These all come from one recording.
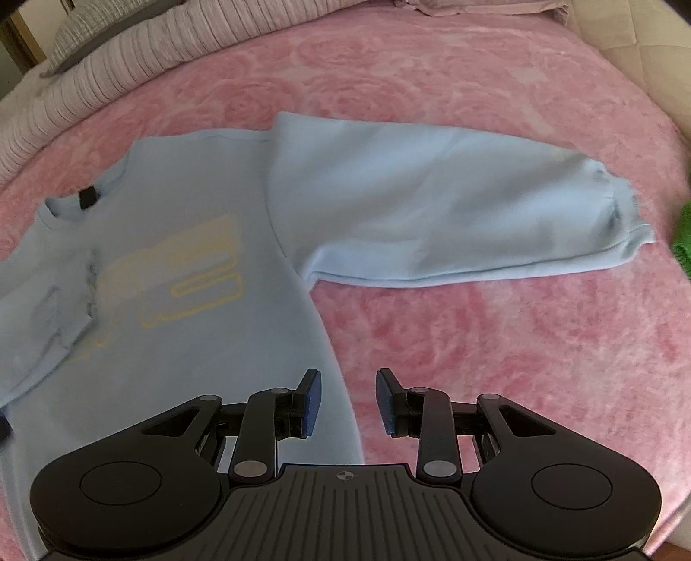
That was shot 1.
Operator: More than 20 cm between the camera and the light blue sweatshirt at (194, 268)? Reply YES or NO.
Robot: YES
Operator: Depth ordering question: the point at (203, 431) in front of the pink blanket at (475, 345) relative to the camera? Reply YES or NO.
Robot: YES
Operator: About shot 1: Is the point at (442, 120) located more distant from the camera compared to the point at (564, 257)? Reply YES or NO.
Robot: YES
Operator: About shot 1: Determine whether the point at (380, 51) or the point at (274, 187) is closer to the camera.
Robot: the point at (274, 187)
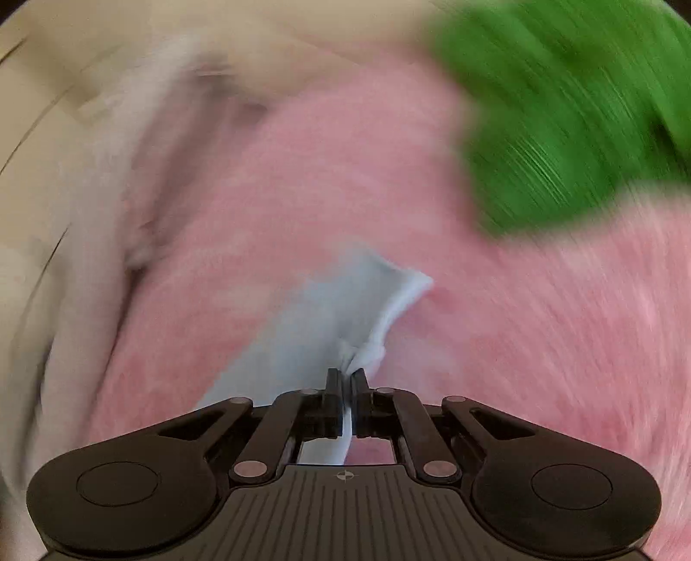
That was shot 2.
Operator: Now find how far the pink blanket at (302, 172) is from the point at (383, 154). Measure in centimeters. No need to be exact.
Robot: about 11 cm
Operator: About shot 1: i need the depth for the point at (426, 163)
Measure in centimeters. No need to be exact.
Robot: about 26 cm
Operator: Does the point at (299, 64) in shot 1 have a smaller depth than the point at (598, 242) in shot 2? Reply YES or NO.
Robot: NO
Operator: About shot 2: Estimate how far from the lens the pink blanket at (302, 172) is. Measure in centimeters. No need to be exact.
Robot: about 36 cm
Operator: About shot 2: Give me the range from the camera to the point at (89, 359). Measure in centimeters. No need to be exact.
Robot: about 41 cm
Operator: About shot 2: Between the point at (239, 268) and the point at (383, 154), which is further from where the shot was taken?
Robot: the point at (239, 268)
